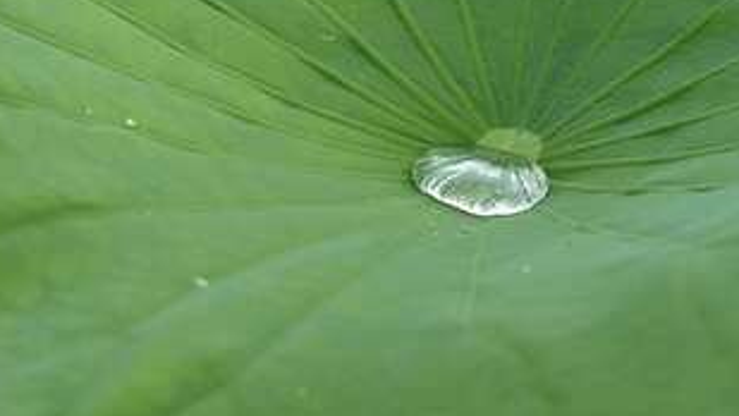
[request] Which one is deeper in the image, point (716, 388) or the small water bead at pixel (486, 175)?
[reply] the small water bead at pixel (486, 175)
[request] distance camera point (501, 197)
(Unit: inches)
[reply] 31.1in
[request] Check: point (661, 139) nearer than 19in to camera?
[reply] no
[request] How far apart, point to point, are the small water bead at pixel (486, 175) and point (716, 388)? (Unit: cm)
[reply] 15.5cm
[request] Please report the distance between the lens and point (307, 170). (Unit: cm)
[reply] 77.7cm
